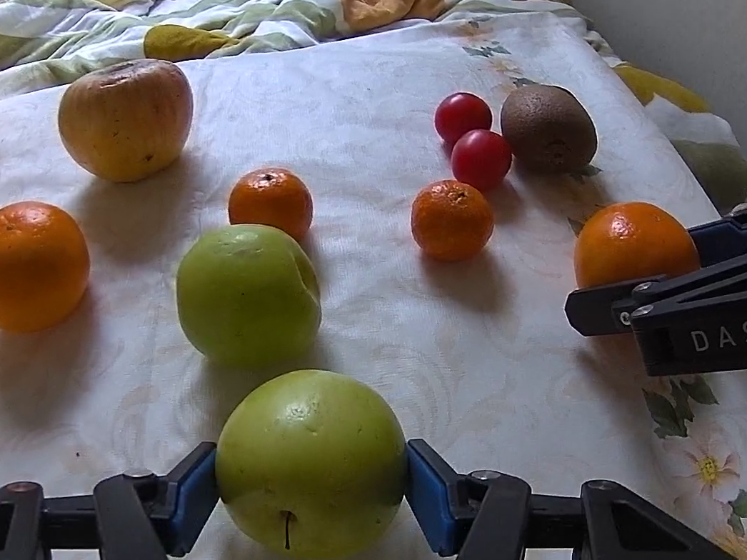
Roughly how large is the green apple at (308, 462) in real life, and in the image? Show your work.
Real size ≈ 4.8 cm
Opposite edges: (218, 440), (404, 487)
Apparent size = √((404 − 218)² + (487 − 440)²) = 192 px
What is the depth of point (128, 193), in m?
0.26
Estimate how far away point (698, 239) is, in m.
0.18
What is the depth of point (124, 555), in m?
0.07
